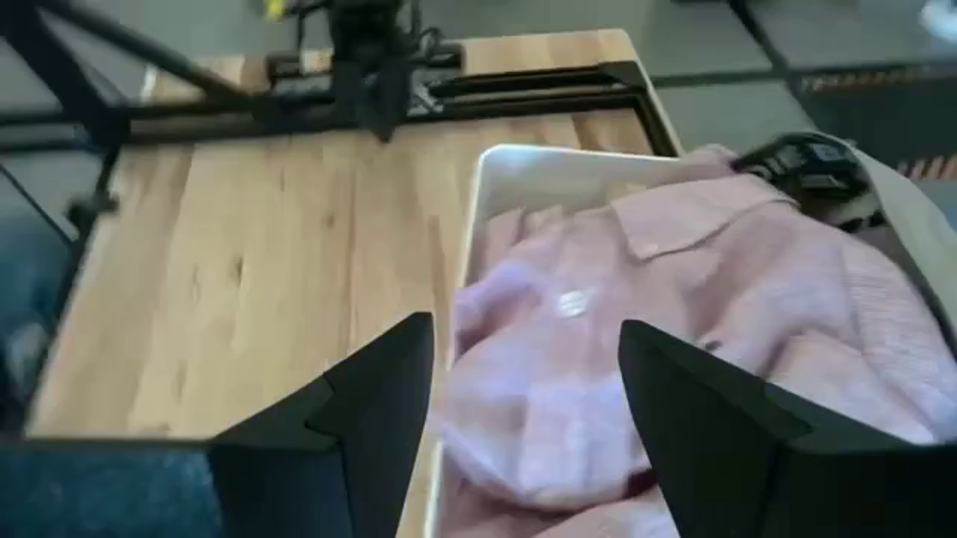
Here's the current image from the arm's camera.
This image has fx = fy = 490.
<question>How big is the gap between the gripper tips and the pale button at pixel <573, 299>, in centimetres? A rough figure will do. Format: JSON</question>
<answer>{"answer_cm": 17}</answer>
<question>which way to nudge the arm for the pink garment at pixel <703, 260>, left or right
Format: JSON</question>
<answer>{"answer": "right"}</answer>
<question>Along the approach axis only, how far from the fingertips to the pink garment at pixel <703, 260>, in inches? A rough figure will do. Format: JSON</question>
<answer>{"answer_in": 6}</answer>
